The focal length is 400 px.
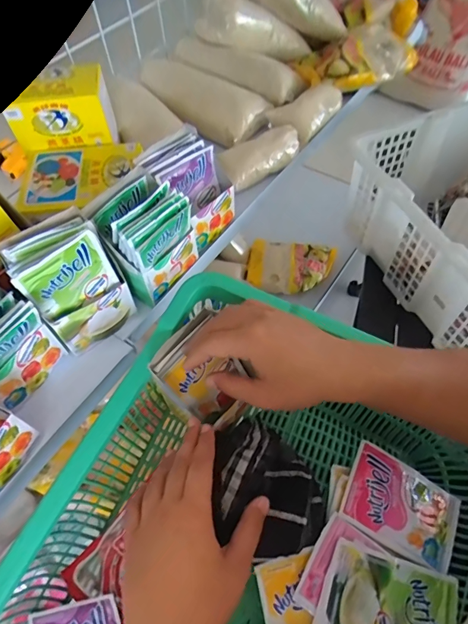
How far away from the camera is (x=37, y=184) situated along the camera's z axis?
0.469 metres

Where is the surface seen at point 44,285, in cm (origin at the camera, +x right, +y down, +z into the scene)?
(-17.0, -2.4, 35.9)

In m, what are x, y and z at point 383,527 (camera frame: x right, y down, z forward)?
(0.137, 0.196, 0.366)

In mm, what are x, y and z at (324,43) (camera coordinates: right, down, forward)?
(171, -507, 758)

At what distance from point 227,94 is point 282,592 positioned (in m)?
0.626

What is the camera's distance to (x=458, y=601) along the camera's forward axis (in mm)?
337

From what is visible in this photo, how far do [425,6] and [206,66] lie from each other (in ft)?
6.130

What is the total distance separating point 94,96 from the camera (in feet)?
1.533

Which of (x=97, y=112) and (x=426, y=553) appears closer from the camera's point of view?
(x=426, y=553)

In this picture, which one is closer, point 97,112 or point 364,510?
point 364,510

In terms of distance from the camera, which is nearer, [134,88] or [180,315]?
[180,315]

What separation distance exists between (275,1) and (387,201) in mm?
442

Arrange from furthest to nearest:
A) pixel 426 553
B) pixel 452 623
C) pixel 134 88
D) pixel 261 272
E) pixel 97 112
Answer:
pixel 261 272
pixel 134 88
pixel 97 112
pixel 426 553
pixel 452 623

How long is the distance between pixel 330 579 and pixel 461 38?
1.986 meters

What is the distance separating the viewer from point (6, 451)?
347mm

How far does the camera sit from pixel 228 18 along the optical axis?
63.7 cm

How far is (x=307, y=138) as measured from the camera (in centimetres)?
60.4

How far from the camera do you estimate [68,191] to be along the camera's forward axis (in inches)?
18.26

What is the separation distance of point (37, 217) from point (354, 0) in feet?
2.432

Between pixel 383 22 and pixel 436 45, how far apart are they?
1305mm

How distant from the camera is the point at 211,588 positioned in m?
0.265

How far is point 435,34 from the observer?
5.490 ft

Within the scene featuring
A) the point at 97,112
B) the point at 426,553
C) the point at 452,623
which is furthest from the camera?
the point at 97,112
